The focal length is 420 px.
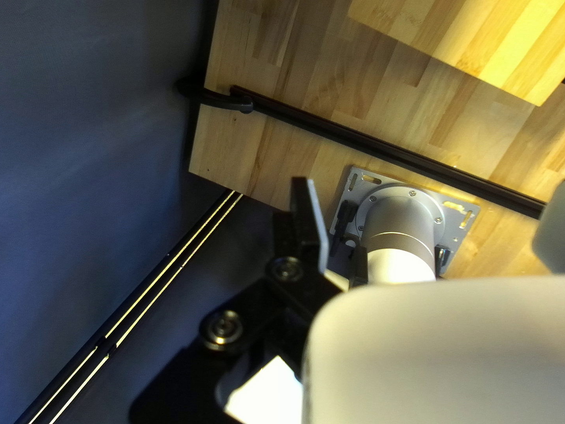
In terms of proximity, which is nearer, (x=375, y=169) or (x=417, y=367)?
(x=417, y=367)

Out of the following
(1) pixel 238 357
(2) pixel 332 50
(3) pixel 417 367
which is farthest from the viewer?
(2) pixel 332 50

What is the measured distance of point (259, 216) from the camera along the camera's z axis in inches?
40.81

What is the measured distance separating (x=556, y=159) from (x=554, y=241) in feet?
1.575

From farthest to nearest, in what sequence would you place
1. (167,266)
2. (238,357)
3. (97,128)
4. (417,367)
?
(167,266) > (97,128) > (238,357) > (417,367)

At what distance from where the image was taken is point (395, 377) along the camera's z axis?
0.211ft

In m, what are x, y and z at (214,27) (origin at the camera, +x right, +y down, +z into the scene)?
(-0.101, -0.272, 0.597)

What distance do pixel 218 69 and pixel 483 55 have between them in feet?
1.196

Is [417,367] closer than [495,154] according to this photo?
Yes

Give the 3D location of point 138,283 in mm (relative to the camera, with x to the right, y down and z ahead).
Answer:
(-270, 133, 758)

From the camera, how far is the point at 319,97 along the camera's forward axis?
58.1cm

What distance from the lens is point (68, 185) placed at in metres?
0.446

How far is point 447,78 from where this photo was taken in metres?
0.529

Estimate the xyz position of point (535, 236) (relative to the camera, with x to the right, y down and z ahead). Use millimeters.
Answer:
(92, 9, 157)

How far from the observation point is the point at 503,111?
535mm

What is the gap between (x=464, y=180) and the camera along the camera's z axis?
0.574m

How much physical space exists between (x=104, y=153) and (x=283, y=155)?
0.271 meters

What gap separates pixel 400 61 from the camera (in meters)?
0.530

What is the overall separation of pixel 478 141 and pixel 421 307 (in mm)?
549

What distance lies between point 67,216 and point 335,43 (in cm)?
40.0

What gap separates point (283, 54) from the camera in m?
0.568

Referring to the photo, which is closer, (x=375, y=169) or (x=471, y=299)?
(x=471, y=299)

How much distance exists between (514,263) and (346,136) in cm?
30.9
